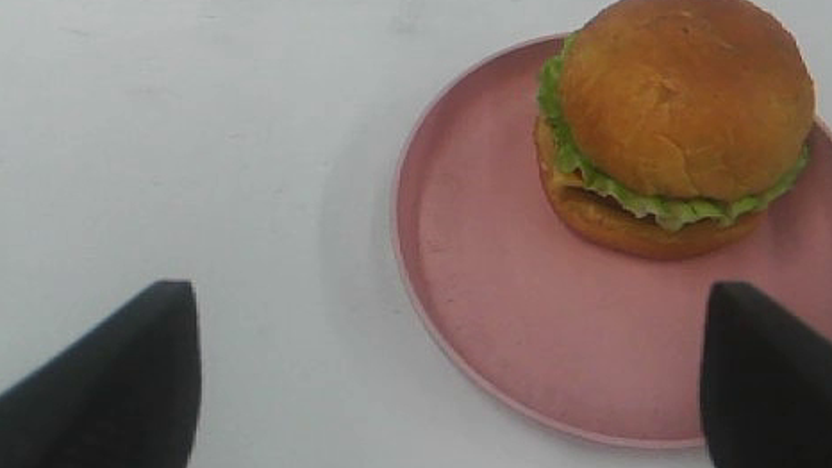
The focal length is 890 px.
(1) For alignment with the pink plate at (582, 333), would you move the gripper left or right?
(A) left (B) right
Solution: B
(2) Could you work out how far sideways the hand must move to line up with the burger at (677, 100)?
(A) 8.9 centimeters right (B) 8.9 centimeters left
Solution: A
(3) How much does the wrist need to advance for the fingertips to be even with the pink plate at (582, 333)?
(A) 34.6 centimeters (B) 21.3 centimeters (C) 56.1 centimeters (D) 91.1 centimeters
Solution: B
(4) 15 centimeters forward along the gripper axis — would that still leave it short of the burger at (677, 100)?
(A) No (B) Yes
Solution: B
